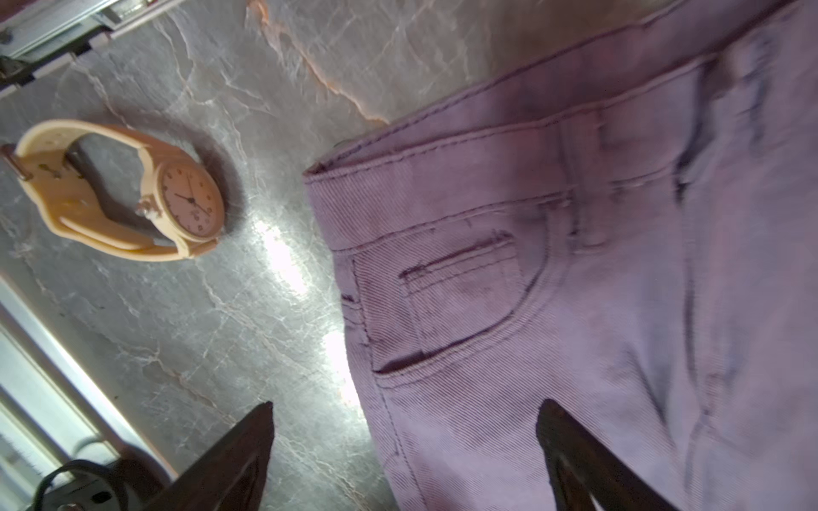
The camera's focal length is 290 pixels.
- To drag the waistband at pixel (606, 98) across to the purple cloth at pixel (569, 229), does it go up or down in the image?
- Down
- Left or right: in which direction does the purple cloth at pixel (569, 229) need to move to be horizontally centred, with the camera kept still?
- Left
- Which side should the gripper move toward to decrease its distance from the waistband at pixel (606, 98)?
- Right
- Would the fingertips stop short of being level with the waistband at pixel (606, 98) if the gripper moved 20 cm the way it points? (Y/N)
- N
